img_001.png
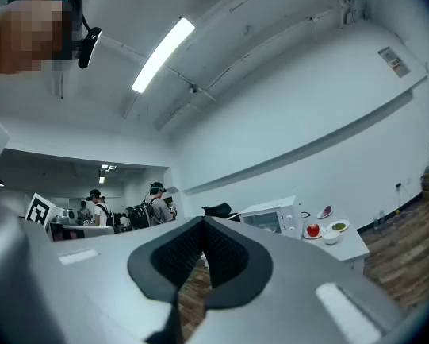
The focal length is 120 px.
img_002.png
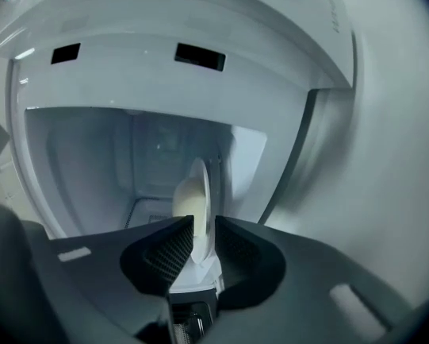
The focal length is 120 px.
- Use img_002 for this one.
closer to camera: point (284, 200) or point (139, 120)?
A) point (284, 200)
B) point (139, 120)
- A) point (284, 200)
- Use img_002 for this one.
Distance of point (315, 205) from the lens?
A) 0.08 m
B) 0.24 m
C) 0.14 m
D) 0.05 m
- A) 0.08 m
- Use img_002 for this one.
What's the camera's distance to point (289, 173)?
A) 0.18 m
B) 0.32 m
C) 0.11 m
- C) 0.11 m
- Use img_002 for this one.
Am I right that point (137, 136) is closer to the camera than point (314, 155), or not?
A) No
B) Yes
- A) No
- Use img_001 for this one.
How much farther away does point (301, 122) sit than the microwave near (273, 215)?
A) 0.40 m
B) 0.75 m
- A) 0.40 m
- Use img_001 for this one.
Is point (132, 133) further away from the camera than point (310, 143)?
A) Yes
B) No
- A) Yes
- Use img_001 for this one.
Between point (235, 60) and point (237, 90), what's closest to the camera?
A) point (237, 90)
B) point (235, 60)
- B) point (235, 60)
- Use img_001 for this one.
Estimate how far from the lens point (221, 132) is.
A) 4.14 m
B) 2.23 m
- B) 2.23 m
